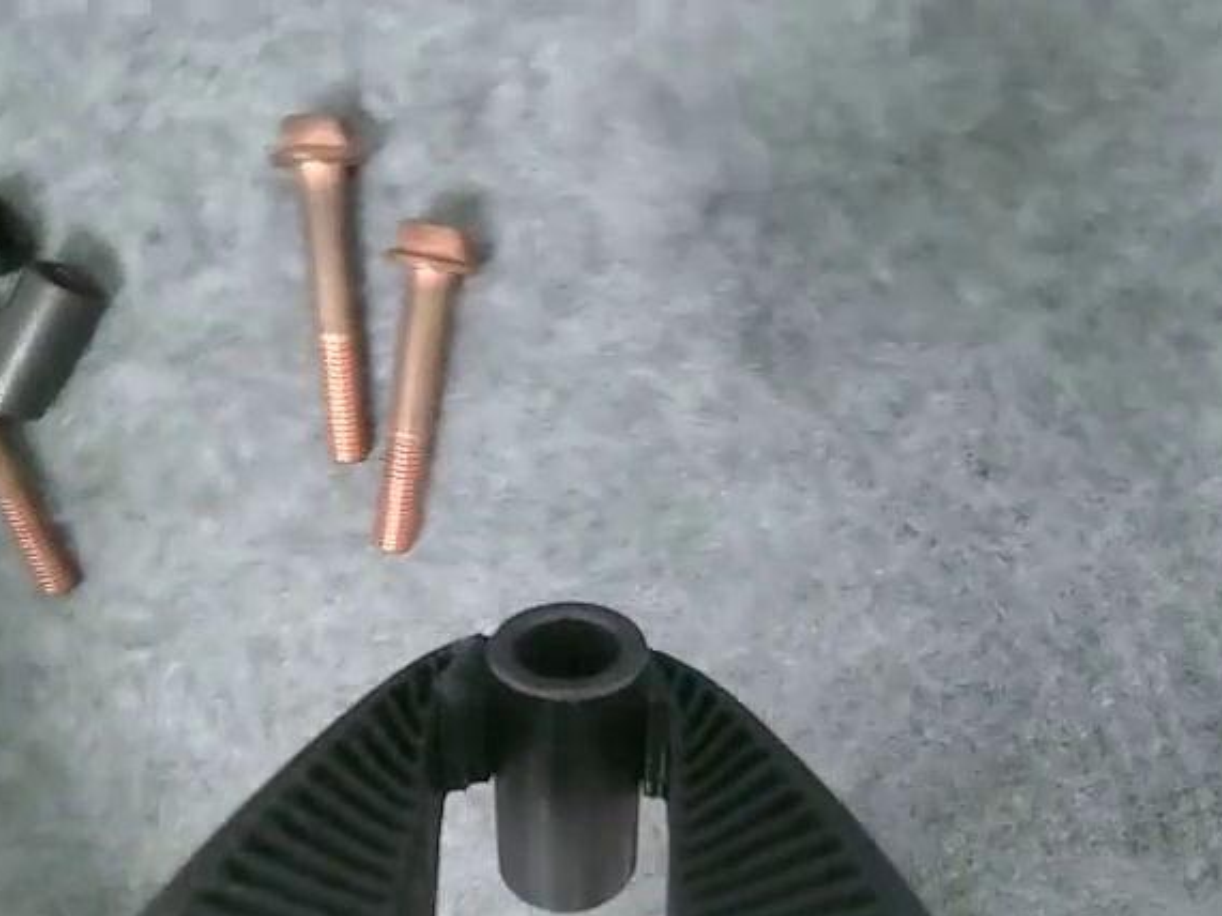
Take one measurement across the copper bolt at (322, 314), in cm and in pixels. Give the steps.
Real size ≈ 7.4 cm
Endpoints: (313, 113), (329, 451)
Size in the image = √((329 - 313)² + (451 - 113)²) = 338 px
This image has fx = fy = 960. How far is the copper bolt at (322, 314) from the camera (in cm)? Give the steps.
Distance from the camera = focal length × real size / size in the image = 960 × 7.4 / 338 = 21.0 cm
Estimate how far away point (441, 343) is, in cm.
21.6
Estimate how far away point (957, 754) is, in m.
0.223
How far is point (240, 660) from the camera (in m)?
0.243
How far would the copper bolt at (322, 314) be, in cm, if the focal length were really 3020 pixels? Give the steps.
Distance from the camera = focal length × real size / size in the image = 3020 × 7.4 / 338 = 66.1 cm
